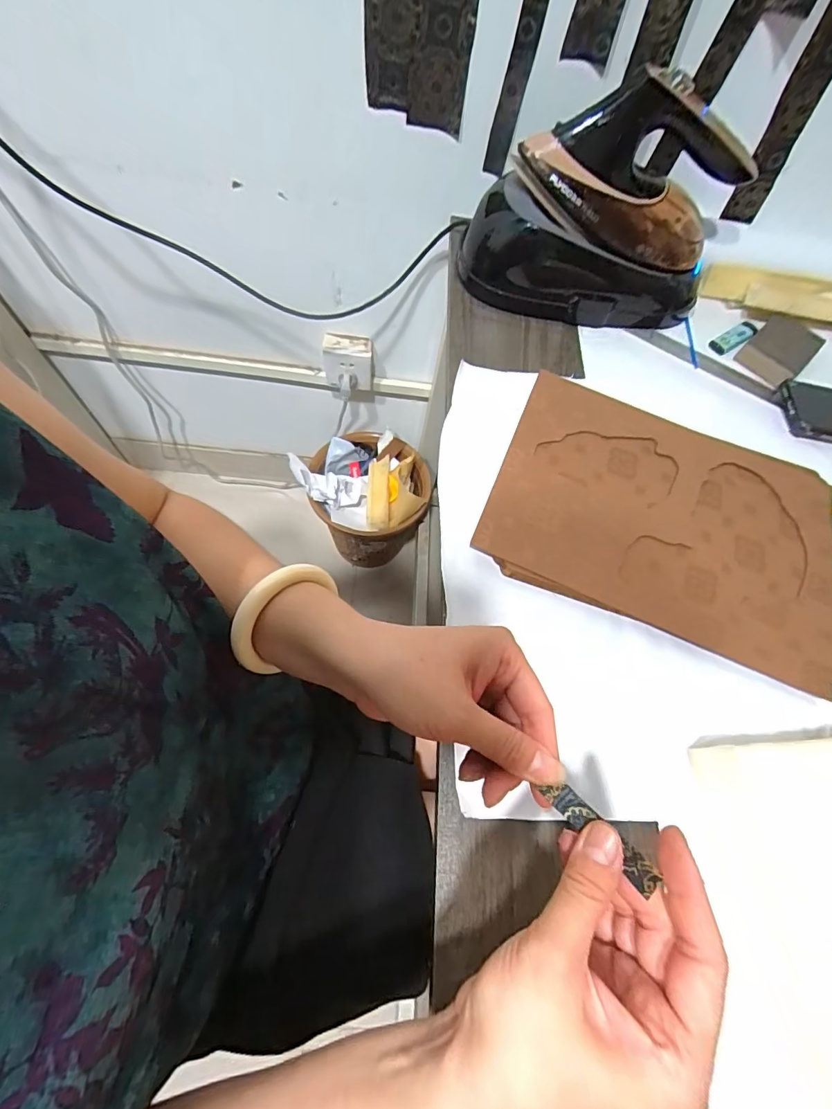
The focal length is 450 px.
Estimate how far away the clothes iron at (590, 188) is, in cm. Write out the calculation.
Edge pixels: (676, 71), (556, 322)
Real size across the view: about 30.3 cm
Apparent size = sqrt((676 - 556)^2 + (322 - 71)^2) = 278 px
Distance from the camera = focal length * real size / apparent size = 450 * 30.3 / 278 = 49.0 cm
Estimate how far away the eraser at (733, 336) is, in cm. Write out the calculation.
Edge pixels: (712, 352), (754, 324)
Real size across the view: about 6.4 cm
Apparent size = sqrt((754 - 712)^2 + (352 - 324)^2) = 50 px
Distance from the camera = focal length * real size / apparent size = 450 * 6.4 / 50 = 57.6 cm
